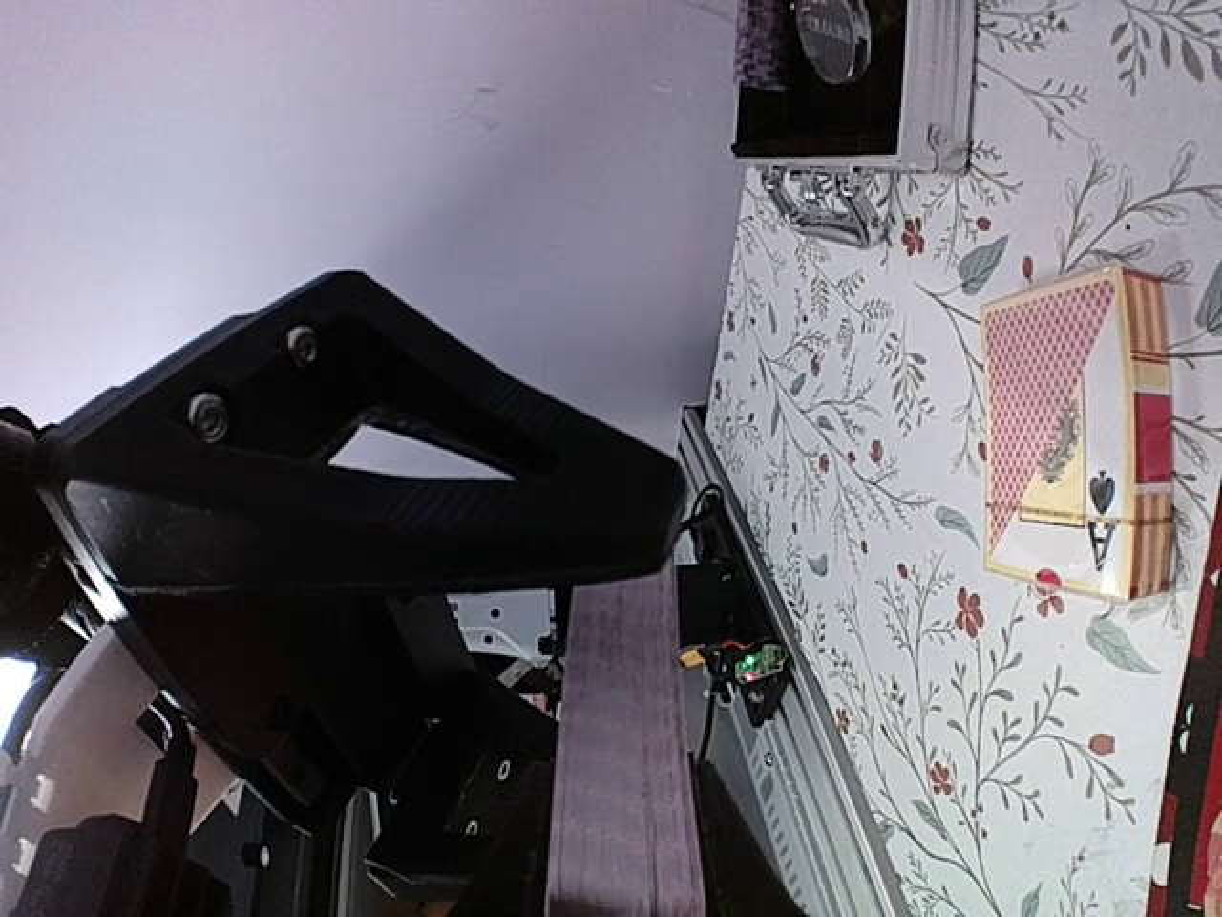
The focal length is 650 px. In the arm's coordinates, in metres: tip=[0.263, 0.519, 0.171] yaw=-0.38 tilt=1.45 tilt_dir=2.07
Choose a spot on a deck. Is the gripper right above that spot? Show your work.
Deck: at (621, 746)
Where the gripper would land: (1212, 660)
Offset right in the image ≈ 0.025 m (measured parallel to the ground, though from here the point appears left of the landing spot)
Offset up in the image ≈ 0.012 m (measured parallel to the ground, though from here the point appears below the landing spot)
Image right, in the arm's axes = (cos(yaw), sin(yaw)) = (cos(-0.38), sin(-0.38)) = (0.929, -0.371)
Image up, in the arm's axes = (-sin(yaw), cos(yaw)) = (0.371, 0.929)
Move = offset right × image right + offset up × image up = 0.025 × (0.929, -0.371) + 0.012 × (0.371, 0.929) = (0.028, 0.002) m
New position = tip + move = (0.263, 0.519) + (0.028, 0.002) = (0.291, 0.521) m
Distance to move = √(0.028² + 0.002²) = 0.028 m
Lined up (within 0.02 m)? 0.028 ≥ 0.02, so no
